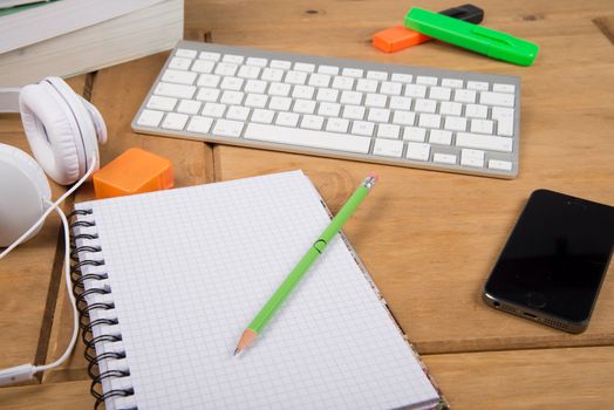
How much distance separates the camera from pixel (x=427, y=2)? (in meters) 1.041 meters
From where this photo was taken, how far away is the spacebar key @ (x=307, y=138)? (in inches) 32.4 inches
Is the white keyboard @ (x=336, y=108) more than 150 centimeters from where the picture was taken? No
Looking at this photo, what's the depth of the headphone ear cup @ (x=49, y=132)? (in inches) 29.3 inches
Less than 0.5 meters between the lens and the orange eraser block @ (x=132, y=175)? No
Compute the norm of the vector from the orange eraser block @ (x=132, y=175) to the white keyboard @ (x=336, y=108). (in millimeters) 172 millimeters
